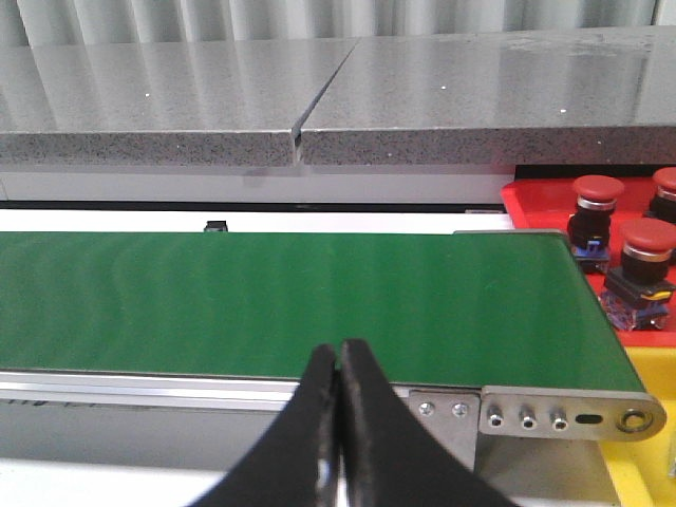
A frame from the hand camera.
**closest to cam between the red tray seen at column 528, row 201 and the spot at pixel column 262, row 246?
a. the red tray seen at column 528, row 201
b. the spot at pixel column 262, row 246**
b

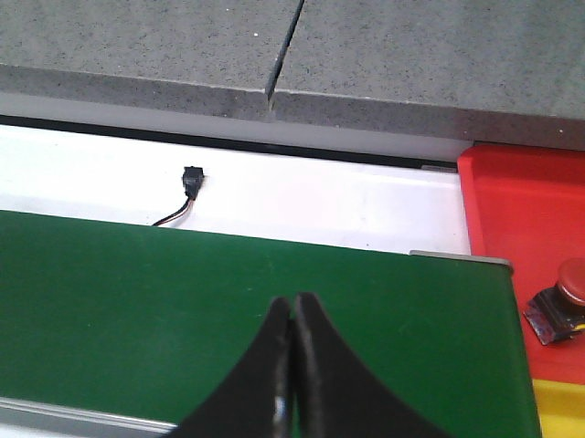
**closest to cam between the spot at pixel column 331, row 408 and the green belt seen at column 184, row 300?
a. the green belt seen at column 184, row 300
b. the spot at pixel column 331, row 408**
b

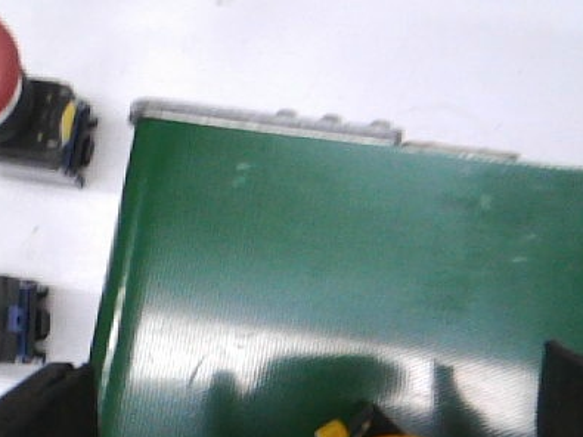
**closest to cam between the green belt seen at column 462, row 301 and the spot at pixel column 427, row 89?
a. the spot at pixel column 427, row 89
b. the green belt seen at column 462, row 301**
b

